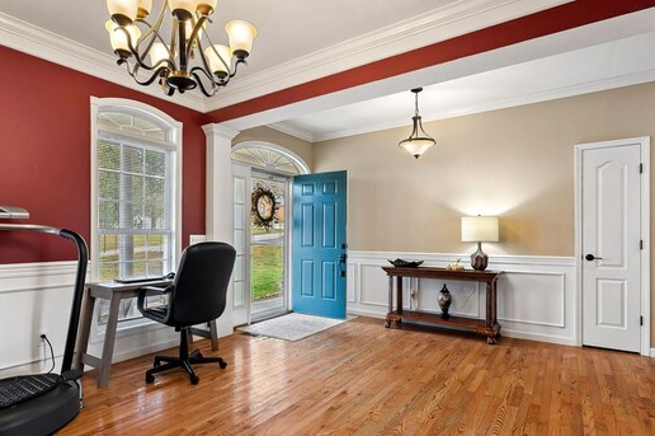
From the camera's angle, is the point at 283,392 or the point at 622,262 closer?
the point at 283,392

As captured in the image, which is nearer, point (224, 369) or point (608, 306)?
point (224, 369)

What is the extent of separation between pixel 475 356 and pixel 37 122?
4298mm

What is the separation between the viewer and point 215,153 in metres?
4.22

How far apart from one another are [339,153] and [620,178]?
3.39m

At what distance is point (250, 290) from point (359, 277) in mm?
1596

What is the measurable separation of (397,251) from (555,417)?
9.76 ft

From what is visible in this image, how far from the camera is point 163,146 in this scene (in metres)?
3.84

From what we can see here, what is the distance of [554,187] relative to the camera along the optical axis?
14.0 feet

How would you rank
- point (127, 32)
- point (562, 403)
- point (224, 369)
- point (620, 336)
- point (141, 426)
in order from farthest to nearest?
point (620, 336) → point (224, 369) → point (562, 403) → point (141, 426) → point (127, 32)

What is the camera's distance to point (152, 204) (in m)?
3.76

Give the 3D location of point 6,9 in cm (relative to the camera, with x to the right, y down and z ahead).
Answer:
(-224, -145, 262)

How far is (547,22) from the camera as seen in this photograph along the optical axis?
2449mm

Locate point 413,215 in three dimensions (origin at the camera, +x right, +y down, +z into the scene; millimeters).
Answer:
(1139, -28, 5174)

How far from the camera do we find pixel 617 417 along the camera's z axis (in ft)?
8.11

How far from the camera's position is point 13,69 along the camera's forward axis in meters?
2.79

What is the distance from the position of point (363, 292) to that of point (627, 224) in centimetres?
310

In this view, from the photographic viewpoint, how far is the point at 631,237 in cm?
386

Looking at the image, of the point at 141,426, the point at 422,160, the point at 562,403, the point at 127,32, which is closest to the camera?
the point at 127,32

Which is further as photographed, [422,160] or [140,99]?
[422,160]

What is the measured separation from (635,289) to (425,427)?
291cm

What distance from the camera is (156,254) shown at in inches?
149

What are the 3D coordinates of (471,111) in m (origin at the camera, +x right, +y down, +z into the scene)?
(1.74, -1.29, 4.76)
